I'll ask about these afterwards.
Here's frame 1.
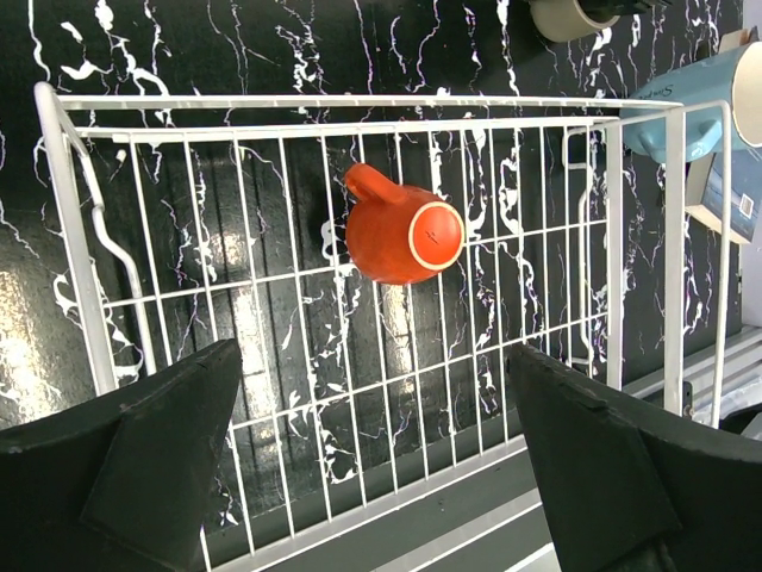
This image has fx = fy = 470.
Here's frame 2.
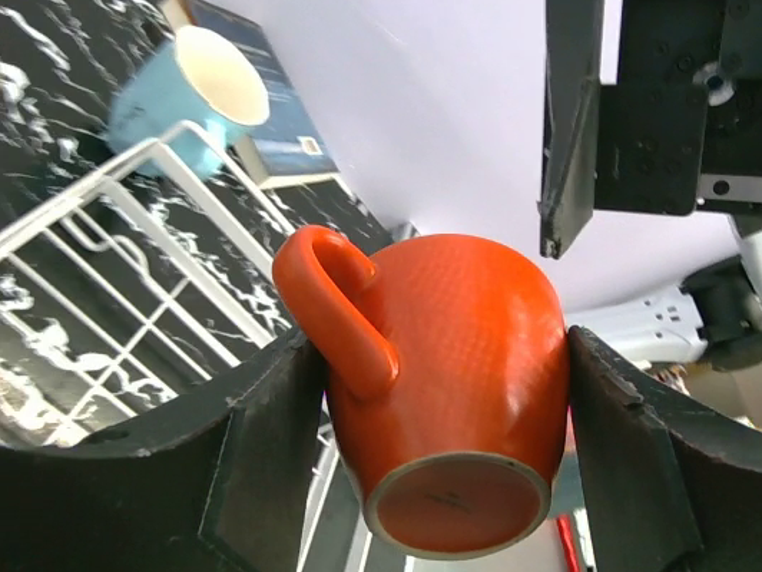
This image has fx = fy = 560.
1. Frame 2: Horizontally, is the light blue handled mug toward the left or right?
left
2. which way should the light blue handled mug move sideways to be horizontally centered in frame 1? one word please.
left
